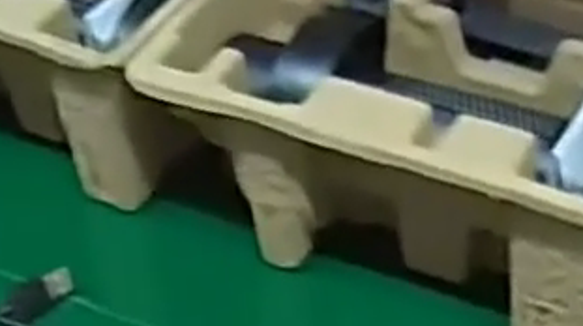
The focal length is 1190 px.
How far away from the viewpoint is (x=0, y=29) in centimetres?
54.1

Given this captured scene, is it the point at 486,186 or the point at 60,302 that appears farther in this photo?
the point at 60,302

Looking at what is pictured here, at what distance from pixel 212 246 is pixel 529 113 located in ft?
0.575

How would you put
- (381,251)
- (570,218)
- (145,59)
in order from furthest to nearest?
(381,251), (145,59), (570,218)

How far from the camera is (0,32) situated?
1.773ft

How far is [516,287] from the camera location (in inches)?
19.45

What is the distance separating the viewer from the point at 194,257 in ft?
1.994

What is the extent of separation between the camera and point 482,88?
54.0 cm

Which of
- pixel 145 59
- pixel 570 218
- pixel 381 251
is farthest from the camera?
pixel 381 251

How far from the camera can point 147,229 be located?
612 millimetres

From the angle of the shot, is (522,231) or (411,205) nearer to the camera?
(522,231)

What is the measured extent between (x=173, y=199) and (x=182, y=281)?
4.2 cm

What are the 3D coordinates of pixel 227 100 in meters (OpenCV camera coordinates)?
(-0.027, -0.026, 0.500)

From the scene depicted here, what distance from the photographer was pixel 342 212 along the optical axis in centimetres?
57.6

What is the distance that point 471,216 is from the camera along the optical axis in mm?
526

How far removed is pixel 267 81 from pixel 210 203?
0.109m

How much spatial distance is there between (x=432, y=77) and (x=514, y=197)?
111mm

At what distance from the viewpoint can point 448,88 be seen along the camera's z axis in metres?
0.546

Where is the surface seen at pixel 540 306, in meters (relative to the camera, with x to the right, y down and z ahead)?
(0.102, 0.059, 0.494)

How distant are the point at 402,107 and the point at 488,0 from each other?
0.099 meters

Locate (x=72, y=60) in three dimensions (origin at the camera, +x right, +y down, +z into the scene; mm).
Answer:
(-98, -46, 529)

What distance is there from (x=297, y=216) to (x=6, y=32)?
15.7cm

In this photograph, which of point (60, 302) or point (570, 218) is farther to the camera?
point (60, 302)
